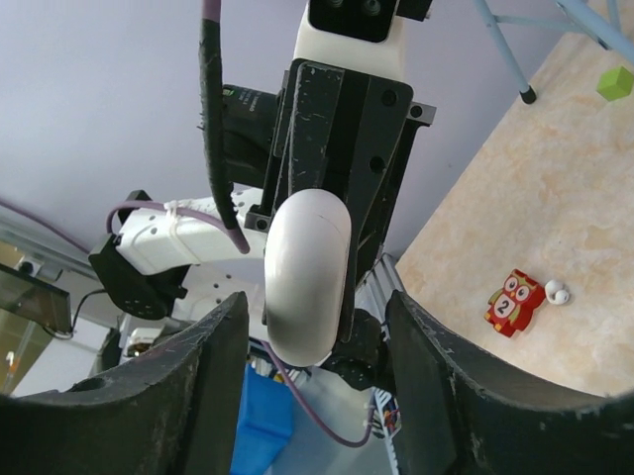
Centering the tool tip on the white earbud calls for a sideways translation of 0.240 meters right.
